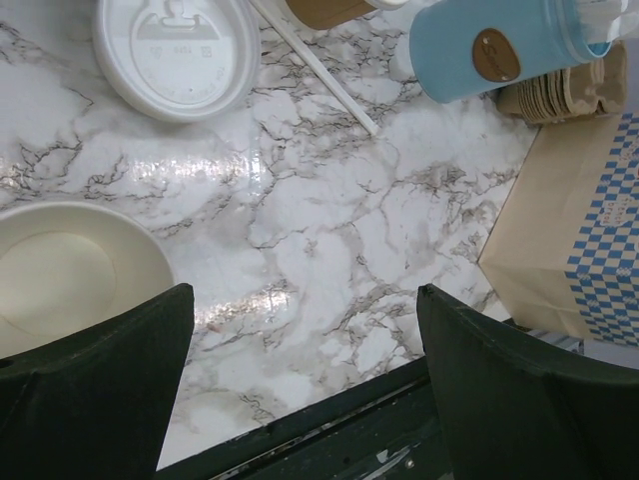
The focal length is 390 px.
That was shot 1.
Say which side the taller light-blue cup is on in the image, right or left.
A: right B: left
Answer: A
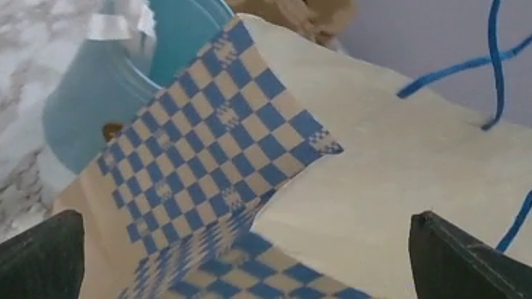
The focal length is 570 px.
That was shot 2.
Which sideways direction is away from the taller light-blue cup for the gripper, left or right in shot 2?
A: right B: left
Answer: A
